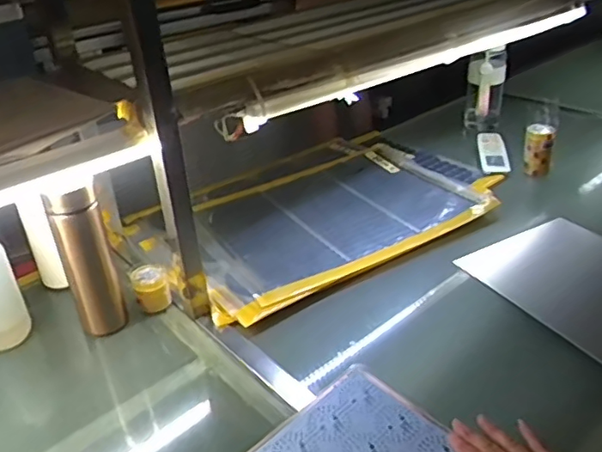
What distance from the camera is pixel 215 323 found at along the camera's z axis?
2.738 feet

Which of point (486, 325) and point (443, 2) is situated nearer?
point (486, 325)

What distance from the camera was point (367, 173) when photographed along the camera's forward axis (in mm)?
1208

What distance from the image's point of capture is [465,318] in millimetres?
913

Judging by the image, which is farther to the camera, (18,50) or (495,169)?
(18,50)

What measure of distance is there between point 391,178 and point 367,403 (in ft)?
1.908

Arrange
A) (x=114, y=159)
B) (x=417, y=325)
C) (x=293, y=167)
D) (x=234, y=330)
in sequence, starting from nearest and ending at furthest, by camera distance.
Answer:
(x=114, y=159) → (x=234, y=330) → (x=417, y=325) → (x=293, y=167)

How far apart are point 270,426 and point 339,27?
2.599ft

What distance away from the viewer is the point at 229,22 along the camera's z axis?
2199 millimetres

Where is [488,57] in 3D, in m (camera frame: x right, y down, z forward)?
(0.410, -0.369, 1.276)

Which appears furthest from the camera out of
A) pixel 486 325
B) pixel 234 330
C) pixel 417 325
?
pixel 417 325

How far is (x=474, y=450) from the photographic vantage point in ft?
1.984

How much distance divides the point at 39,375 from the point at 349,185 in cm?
64.6

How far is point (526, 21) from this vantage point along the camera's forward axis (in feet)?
3.417

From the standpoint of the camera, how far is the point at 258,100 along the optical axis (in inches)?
30.45

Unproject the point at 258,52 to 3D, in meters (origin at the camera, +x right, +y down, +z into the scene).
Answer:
(-0.066, -0.265, 0.893)

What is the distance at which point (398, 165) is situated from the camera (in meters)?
1.251

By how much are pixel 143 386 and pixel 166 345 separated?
0.335 ft

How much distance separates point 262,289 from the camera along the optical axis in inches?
34.34

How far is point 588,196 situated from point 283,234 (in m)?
0.664

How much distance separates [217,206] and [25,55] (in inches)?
44.01

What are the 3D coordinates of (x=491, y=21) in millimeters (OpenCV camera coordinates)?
(330, -353, 1008)

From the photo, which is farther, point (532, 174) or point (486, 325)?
point (532, 174)
